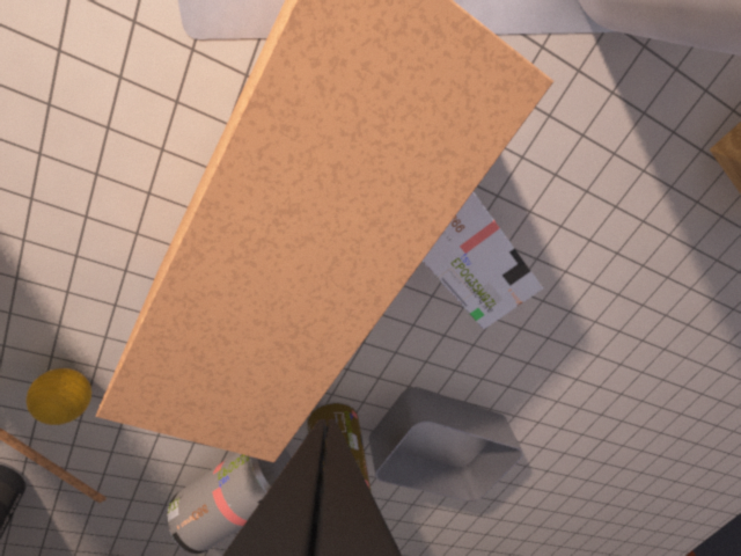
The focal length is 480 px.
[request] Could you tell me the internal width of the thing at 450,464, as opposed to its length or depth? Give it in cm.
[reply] 9.1
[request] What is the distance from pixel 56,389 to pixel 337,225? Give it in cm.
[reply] 31.4
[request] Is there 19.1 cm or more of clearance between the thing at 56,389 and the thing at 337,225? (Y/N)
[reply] N
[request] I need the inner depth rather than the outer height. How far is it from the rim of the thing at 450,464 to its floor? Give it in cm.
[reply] 4.4
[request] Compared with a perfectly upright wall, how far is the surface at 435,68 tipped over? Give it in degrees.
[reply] 90
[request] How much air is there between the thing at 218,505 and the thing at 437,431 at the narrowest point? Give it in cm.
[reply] 7.9
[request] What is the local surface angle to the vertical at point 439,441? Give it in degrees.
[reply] 90
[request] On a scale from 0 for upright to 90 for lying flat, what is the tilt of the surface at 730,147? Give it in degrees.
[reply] 0
